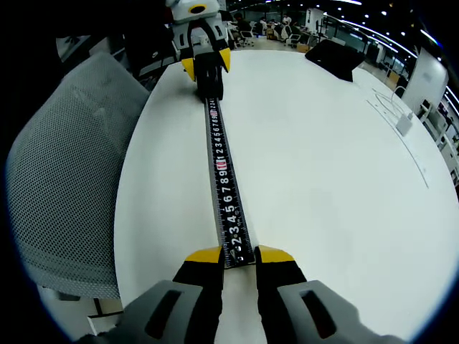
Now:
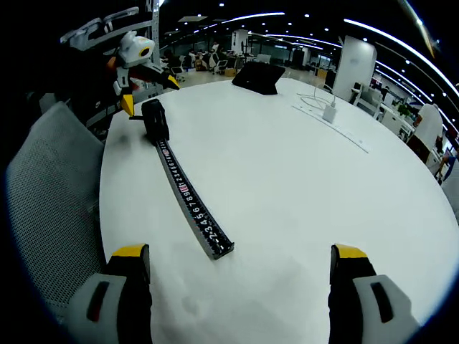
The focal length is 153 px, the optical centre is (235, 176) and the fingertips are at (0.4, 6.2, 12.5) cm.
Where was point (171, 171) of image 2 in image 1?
[213, 138]
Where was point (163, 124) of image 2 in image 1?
[218, 80]
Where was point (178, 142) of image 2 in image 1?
[232, 103]
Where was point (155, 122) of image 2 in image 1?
[207, 77]
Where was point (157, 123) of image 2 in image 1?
[210, 78]
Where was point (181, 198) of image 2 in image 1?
[213, 177]
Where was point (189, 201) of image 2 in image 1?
[223, 185]
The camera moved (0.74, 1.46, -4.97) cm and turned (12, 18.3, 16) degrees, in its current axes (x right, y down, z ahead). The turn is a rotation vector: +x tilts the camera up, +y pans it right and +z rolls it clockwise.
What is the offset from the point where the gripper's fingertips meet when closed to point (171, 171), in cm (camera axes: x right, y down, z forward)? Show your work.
In image 1: (213, 138)
Lens distortion: too large to triangulate
Estimated depth ≈ 21.6 cm
Right of the camera ≈ -9.6 cm
Down from the camera ≈ -0.7 cm
From the fingertips = (right, down, depth) − fingertips = (-9.6, -0.7, 21.6) − (0.4, 6.2, 12.5) = (-10.0, -6.9, 9.1) cm
Between the fingers? no
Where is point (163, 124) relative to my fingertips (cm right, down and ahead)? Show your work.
In image 1: (218, 80)
Lens distortion: too large to triangulate
Estimated depth ≈ 27.0 cm
Right of the camera ≈ -14.4 cm
Down from the camera ≈ -10.4 cm
From the fingertips = (right, down, depth) − fingertips = (-14.4, -10.4, 27.0) − (0.4, 6.2, 12.5) = (-14.8, -16.6, 14.5) cm
Between the fingers? no
